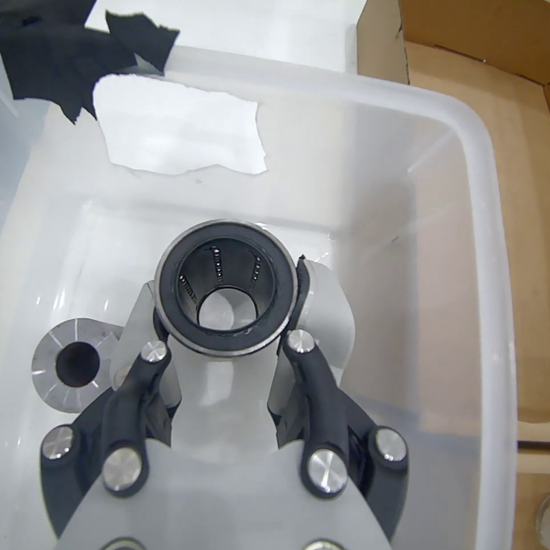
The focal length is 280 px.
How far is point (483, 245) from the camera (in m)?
0.083
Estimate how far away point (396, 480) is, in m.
0.062
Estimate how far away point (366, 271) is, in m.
0.150
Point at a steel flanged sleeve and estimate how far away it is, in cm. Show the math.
Position in the image: (72, 366)
Edges: (63, 411), (82, 317)
Size in pixels = √((82 - 63)² + (411 - 317)²) = 96 px
True size ≈ 3.8 cm
Distance = focal length × true size / size in pixels = 280 × 3.8 / 96 = 11.1 cm
